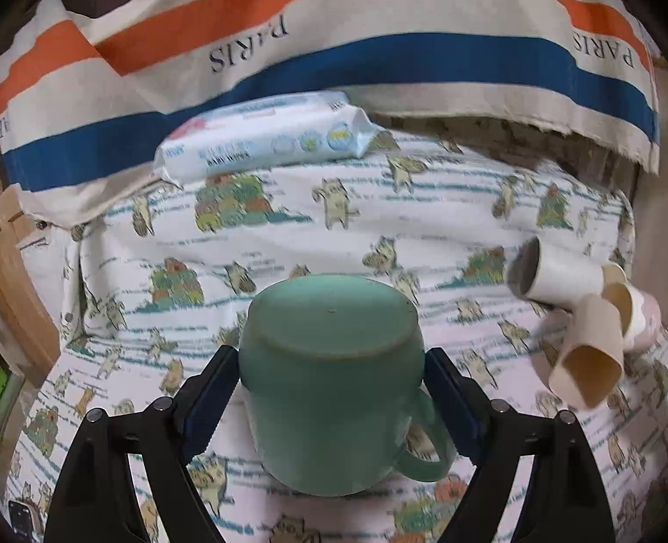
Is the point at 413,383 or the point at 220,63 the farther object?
the point at 220,63

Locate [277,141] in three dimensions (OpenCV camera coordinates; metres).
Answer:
(-0.048, -0.112, 0.209)

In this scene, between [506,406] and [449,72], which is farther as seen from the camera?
[449,72]

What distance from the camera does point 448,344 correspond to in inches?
9.33

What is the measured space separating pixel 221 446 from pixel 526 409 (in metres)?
0.253

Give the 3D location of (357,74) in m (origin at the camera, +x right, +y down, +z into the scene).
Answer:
(0.028, -0.224, 0.242)

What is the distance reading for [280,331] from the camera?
3.46 inches

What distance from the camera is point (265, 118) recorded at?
0.669 feet

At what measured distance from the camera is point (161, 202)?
219 mm

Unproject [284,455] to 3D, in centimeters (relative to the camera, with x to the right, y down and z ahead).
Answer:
(-2.1, 7.9, 9.4)

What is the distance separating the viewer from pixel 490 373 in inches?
7.98

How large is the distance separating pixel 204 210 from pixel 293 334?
0.645 ft

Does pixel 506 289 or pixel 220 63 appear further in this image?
pixel 506 289

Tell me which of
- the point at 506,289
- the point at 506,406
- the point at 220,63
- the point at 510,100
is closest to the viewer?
the point at 506,406

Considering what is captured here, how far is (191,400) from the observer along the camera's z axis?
70 mm

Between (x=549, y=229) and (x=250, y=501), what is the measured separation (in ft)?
1.448

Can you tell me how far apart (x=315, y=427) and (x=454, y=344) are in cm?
19.7

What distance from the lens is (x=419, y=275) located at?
0.308m

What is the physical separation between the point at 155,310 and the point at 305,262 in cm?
20.4

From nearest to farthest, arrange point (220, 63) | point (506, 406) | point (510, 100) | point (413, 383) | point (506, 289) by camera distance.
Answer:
1. point (506, 406)
2. point (413, 383)
3. point (510, 100)
4. point (220, 63)
5. point (506, 289)

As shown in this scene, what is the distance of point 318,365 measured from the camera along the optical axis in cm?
7.8

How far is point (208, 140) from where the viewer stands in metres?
0.199

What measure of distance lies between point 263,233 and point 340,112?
0.443 feet
